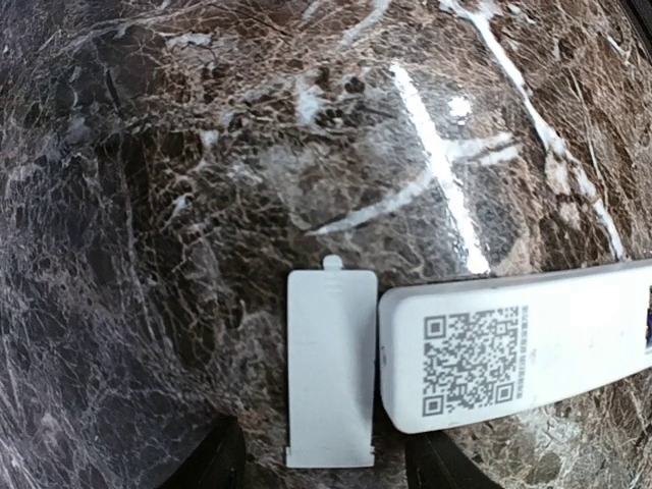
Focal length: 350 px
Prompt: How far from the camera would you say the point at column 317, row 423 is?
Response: about 9.3 cm

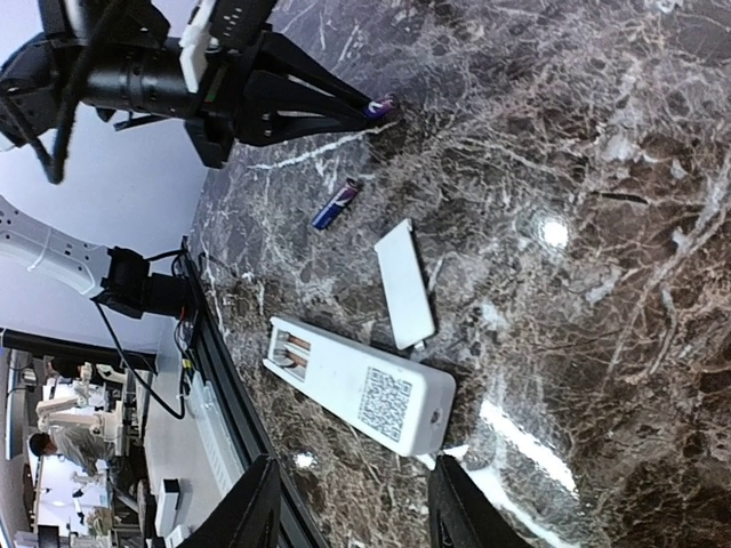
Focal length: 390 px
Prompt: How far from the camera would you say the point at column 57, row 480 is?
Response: about 224.8 cm

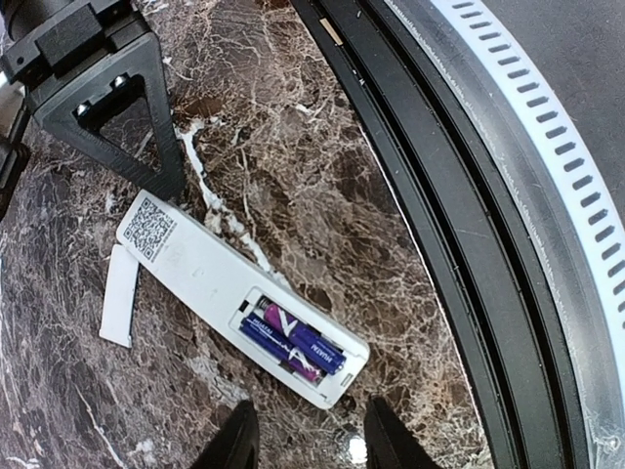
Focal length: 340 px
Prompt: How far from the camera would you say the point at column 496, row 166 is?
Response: about 15.8 cm

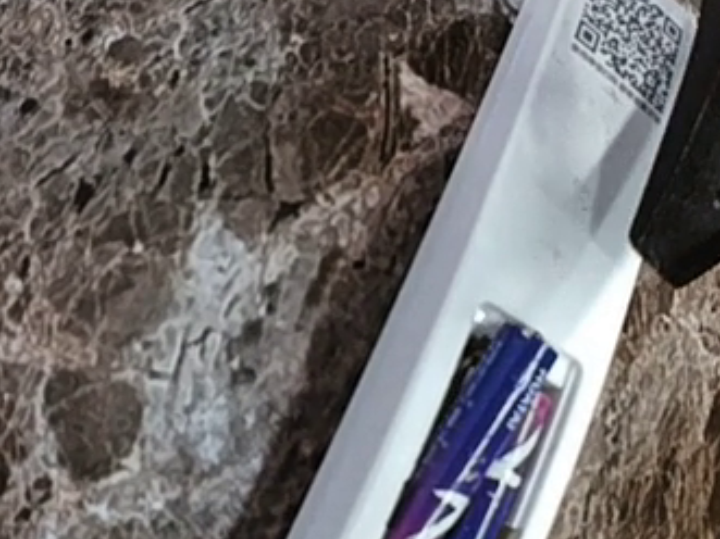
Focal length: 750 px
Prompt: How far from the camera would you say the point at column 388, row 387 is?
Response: about 11.3 cm

